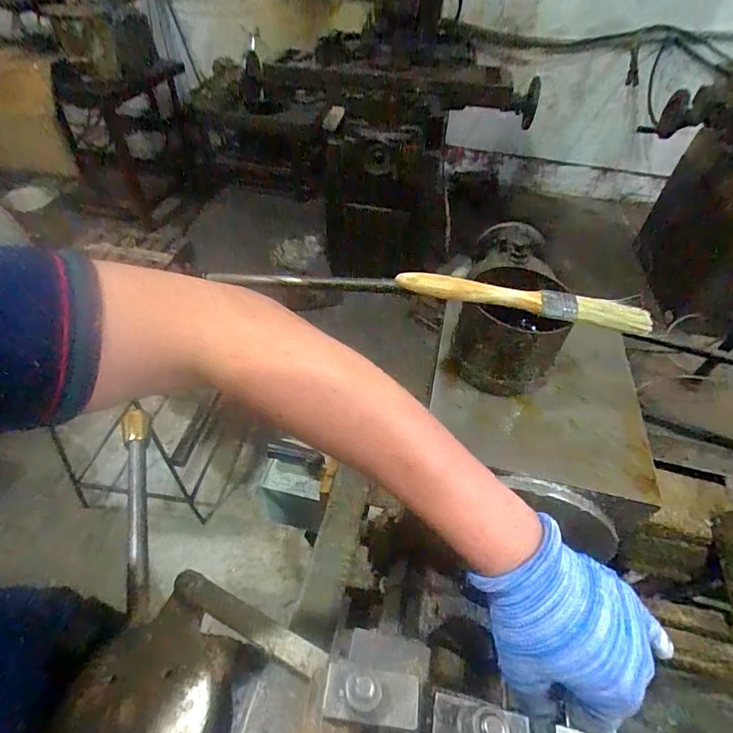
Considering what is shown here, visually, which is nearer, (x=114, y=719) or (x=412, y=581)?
(x=114, y=719)

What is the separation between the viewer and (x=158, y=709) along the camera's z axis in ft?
0.96

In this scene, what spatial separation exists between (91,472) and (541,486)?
141.9 centimetres

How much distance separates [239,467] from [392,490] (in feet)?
4.12

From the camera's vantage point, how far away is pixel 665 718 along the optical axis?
44.7 centimetres

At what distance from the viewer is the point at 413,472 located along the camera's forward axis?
236 millimetres

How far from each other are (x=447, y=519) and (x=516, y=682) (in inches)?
3.96

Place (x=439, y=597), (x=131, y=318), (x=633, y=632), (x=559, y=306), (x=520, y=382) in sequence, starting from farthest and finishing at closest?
(x=439, y=597) > (x=520, y=382) > (x=559, y=306) > (x=633, y=632) > (x=131, y=318)

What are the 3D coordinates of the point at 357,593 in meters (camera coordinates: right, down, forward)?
(-0.011, 0.280, 0.539)

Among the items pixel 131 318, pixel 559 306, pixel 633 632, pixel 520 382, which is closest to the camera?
pixel 131 318

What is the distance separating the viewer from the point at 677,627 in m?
0.43

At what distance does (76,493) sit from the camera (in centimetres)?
132.3

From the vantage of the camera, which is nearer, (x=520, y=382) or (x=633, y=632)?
(x=633, y=632)

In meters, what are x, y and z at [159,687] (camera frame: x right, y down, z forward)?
(-0.142, 0.221, 0.301)

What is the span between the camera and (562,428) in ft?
1.03

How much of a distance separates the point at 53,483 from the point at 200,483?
0.42 metres

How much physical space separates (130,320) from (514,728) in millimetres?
301

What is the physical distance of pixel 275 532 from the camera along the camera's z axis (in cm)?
127.6

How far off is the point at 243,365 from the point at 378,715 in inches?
8.27

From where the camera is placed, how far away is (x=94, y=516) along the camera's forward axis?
1.31 meters

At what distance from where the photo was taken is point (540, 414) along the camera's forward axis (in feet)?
1.06

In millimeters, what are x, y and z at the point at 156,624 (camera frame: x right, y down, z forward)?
(-158, 194, 328)
